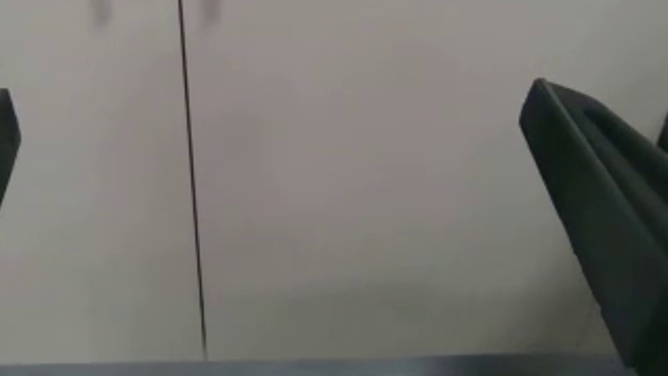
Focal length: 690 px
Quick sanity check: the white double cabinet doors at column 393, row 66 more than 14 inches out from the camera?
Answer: yes
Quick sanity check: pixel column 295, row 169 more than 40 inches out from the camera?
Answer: no
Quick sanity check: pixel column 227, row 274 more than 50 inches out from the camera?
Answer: no
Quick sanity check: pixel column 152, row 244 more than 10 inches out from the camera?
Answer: yes
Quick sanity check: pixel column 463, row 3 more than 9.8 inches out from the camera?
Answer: yes
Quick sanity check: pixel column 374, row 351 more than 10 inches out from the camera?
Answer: yes
